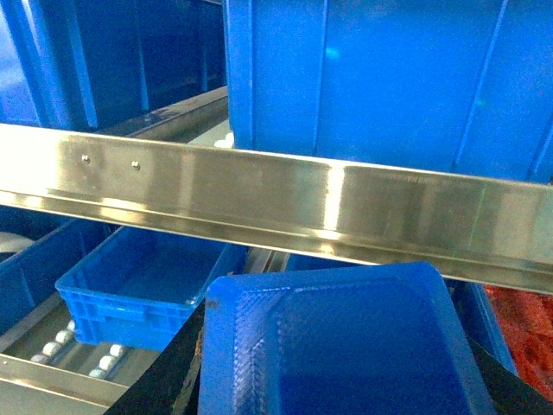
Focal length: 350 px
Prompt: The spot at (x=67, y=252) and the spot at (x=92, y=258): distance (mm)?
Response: About 173 millimeters.

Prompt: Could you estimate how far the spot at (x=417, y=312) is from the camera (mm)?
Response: 66 millimeters, roughly.

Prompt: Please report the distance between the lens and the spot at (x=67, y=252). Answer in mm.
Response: Roughly 931 millimeters.

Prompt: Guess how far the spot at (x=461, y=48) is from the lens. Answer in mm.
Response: 276 millimeters or so.

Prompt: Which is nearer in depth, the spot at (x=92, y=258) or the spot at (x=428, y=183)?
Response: The spot at (x=428, y=183) is in front.

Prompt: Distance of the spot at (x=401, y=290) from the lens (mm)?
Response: 68 millimeters from the camera.

